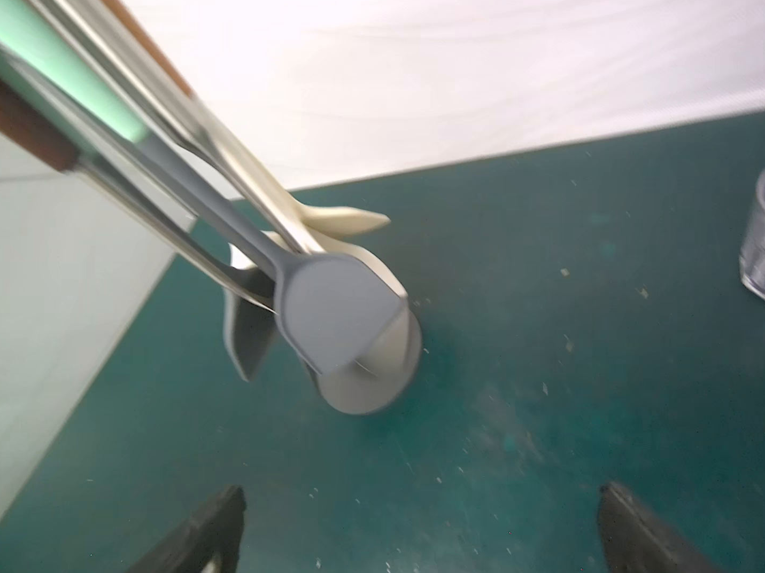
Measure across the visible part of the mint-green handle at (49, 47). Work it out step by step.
Actual size ≈ 1.7 cm
Edges: (34, 67), (59, 36)
Apparent size = √((59 - 34)² + (67 - 36)²) = 40 px
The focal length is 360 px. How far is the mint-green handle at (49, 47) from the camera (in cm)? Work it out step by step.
Distance from the camera = focal length × actual size / apparent size = 360 × 1.7 / 40 = 15.3 cm
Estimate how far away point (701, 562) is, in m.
0.068
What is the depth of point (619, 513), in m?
0.087
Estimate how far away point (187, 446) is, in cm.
47.4
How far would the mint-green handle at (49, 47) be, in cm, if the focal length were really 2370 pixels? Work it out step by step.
Distance from the camera = focal length × actual size / apparent size = 2370 × 1.7 / 40 = 100.7 cm
